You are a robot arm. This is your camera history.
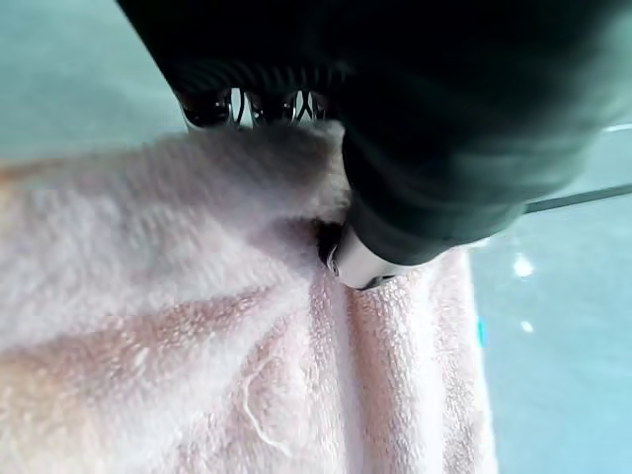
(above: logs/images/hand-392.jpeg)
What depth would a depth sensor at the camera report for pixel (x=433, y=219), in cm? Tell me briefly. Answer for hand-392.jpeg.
Maybe 6.7 centimeters.
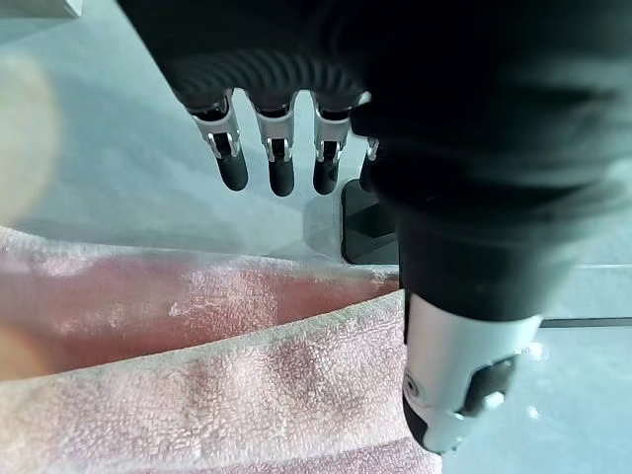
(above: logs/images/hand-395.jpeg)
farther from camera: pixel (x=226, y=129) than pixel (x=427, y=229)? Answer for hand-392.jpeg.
Yes
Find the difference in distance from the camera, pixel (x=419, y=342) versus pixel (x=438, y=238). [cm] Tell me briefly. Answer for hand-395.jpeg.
My estimate is 2.5 centimeters.
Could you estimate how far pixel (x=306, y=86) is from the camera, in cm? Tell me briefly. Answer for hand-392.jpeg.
About 7.0 centimeters.
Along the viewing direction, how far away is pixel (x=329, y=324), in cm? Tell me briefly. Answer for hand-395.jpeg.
It's roughly 16.2 centimeters from the lens.
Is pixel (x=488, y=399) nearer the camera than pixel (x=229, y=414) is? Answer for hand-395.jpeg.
Yes
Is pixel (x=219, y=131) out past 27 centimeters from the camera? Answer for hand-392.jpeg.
No
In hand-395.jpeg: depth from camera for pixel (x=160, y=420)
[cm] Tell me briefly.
I'd say 13.8 centimeters.
